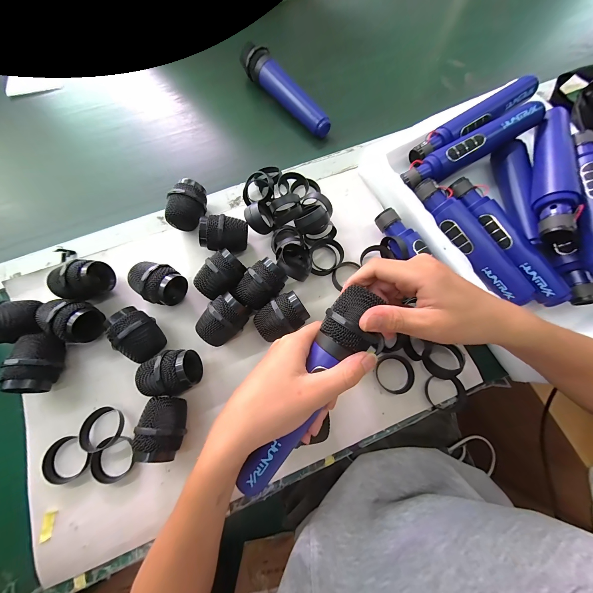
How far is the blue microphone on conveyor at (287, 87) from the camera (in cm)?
41.6
